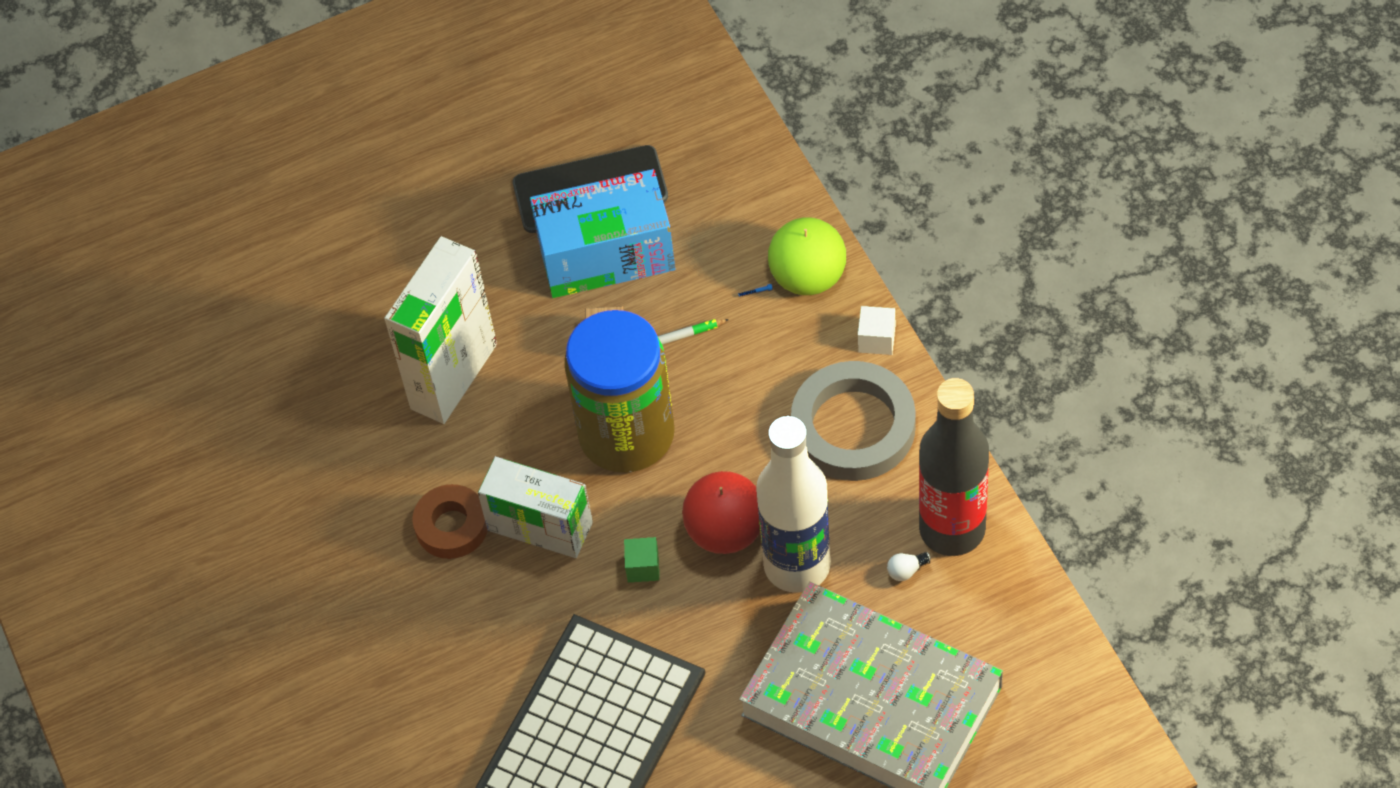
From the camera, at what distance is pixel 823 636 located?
2528 mm

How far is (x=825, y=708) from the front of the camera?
2.49 m

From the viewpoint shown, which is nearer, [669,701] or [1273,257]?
[669,701]

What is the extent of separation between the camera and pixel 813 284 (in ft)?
8.89

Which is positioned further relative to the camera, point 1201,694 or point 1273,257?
point 1273,257

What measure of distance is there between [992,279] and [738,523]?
1195mm

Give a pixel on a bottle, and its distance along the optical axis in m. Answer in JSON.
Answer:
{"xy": [953, 474], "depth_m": 2.477}

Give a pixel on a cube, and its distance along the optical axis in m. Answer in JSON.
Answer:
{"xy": [876, 330], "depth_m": 2.690}

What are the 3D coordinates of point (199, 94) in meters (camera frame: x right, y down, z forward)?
(-0.502, -0.301, 2.922)

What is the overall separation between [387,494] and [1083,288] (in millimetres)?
1280

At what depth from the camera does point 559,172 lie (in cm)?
283.4

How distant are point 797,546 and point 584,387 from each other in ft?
0.77

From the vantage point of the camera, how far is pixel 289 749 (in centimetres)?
254.2

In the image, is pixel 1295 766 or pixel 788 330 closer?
pixel 788 330

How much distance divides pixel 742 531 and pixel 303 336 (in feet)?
1.61

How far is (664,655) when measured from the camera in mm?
2551

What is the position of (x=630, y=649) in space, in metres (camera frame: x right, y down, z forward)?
(-0.061, 0.224, 2.552)

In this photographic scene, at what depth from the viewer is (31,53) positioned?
3.97 meters

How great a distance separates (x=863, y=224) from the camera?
12.263 ft
